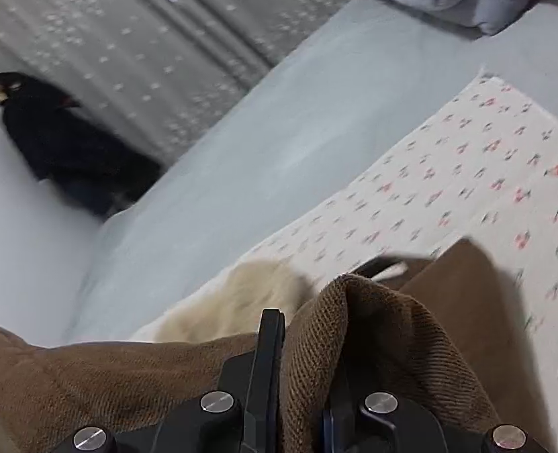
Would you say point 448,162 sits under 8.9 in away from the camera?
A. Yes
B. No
B. No

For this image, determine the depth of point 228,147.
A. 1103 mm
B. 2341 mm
A. 1103 mm

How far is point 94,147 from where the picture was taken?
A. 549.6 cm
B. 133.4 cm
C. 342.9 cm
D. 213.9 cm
D. 213.9 cm

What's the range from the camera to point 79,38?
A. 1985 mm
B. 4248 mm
A. 1985 mm

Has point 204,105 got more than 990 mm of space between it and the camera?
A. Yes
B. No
A. Yes

